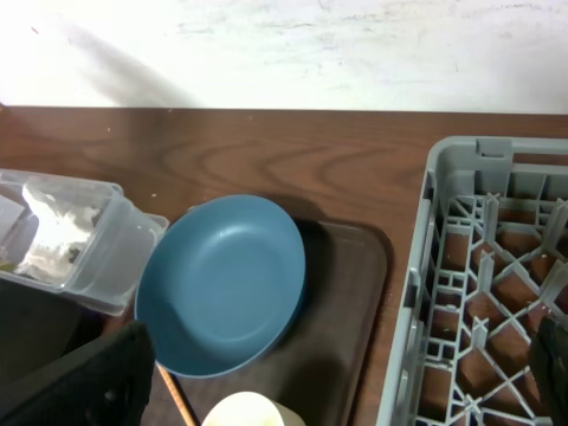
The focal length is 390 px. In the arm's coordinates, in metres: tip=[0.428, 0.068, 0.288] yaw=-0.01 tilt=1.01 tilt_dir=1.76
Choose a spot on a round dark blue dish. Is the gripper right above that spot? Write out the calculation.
Round dark blue dish: at (219, 290)
Going straight down, the gripper lands at: (433, 419)
Gap right in the picture ~ -0.231 m
Gap up in the picture ~ 0.137 m
Picture right, in the arm's axes = (cos(yaw), sin(yaw)) = (cos(-0.01), sin(-0.01)) = (1.000, -0.010)
Picture up, in the arm's axes = (-sin(yaw), cos(yaw)) = (0.010, 1.000)
Move = gap right * picture right + gap up * picture up = -0.231 * (1.000, -0.010) + 0.137 * (0.010, 1.000) = (-0.230, 0.139) m
New position = tip + move = (0.428, 0.068) + (-0.230, 0.139) = (0.198, 0.207) m
Distance to move = sqrt((-0.230)**2 + 0.139**2) = 0.269 m
Lined up (within 0.02 m)? 0.269 >= 0.02, so no
